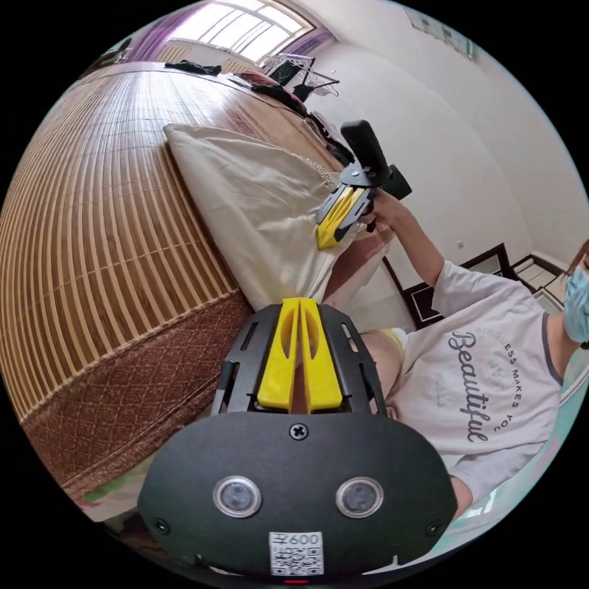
(1) Range to the spot at (210,250)?
Solution: roughly 227 millimetres
(2) What's the camera depth reading for the spot at (239,237)?
Solution: roughly 244 millimetres
(3) Estimate the distance from the camera to the spot at (173,193).
Solution: roughly 203 millimetres
(4) what is distance of the spot at (253,275) to the camera
Solution: roughly 244 millimetres
(5) How far does the camera sit from the spot at (153,211)?
Solution: roughly 172 millimetres
(6) What distance is the spot at (244,303) from the camera at?
Solution: roughly 240 millimetres
